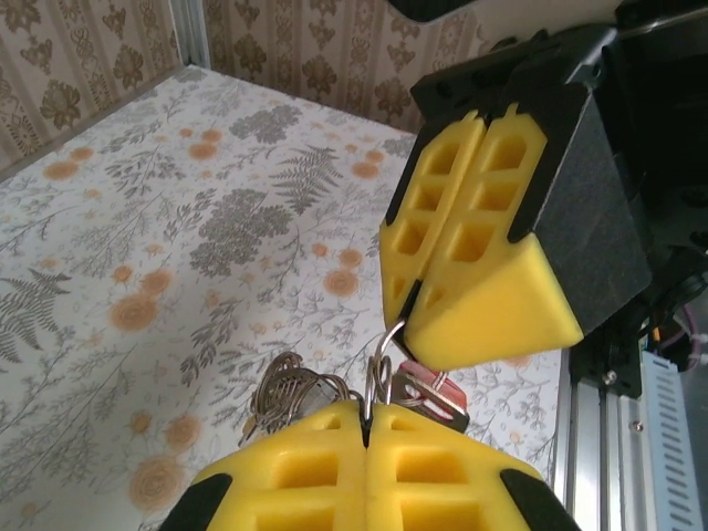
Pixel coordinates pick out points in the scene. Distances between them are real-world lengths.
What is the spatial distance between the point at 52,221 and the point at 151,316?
194mm

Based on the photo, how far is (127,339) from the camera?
421 millimetres

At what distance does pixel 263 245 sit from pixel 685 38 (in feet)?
1.524

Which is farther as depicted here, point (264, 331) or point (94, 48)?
point (94, 48)

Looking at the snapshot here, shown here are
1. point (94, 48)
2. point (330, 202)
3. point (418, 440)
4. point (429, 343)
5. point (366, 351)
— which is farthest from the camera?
point (94, 48)

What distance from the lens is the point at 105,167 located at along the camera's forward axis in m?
0.579

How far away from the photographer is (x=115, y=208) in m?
0.531

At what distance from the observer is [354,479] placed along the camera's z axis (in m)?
0.062

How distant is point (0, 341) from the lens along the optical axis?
1.323 feet

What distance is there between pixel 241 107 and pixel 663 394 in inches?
27.68

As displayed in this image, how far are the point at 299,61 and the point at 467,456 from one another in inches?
32.13

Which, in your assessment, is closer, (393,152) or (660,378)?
(660,378)

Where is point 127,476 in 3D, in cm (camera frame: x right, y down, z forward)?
(-18.5, 16.9, 34.3)

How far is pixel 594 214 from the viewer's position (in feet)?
0.318

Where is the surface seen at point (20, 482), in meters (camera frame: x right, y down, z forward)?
(-0.261, 0.168, 0.331)

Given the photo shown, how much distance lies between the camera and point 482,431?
15.80 inches

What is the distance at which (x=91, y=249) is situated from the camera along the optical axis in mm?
486
